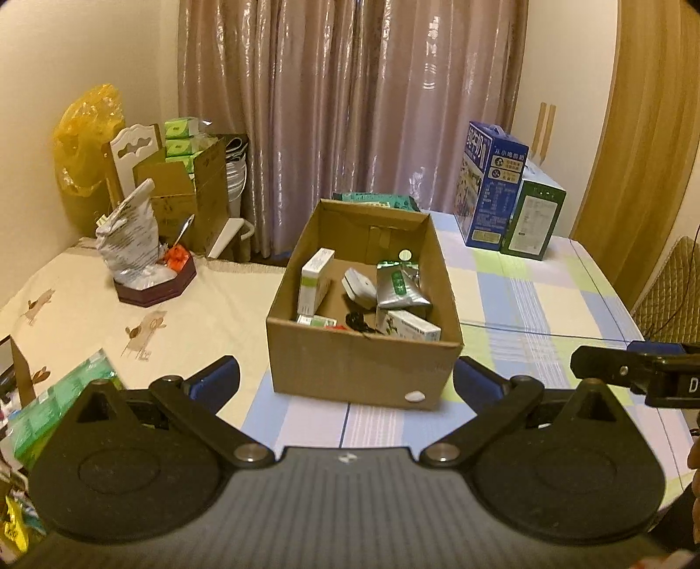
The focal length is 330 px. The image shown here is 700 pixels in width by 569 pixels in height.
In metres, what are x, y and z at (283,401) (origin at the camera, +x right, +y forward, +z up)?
(-0.081, 0.391, -0.153)

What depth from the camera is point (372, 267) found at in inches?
25.65

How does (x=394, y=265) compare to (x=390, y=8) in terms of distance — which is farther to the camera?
(x=390, y=8)

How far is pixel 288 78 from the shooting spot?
4.554ft

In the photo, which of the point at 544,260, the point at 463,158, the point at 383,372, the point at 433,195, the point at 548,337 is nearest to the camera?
the point at 383,372

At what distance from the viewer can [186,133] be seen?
3.800 feet

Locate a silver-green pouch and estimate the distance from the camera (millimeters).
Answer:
[398,287], 510 millimeters

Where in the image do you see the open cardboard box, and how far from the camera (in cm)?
(362, 367), 35.1 cm

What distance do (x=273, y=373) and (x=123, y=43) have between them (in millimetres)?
1782

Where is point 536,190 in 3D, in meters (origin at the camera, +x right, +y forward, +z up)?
(0.435, 0.640, 0.207)

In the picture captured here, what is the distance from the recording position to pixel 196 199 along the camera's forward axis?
104.4 centimetres

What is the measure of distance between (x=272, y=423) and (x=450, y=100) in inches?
61.99

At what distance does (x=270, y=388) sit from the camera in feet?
1.32

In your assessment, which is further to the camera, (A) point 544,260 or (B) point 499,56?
(B) point 499,56

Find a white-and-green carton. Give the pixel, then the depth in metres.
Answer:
(315, 280), 0.454 metres

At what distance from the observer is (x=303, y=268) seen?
453 millimetres

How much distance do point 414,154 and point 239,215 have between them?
99.7cm

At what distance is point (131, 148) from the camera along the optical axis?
1.06m

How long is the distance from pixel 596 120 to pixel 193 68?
6.234ft

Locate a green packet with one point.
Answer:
[57,402]

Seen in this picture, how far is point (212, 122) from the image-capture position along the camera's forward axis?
1.59m

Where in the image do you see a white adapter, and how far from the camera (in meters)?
(359, 287), 0.515 meters

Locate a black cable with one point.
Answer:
(357, 321)
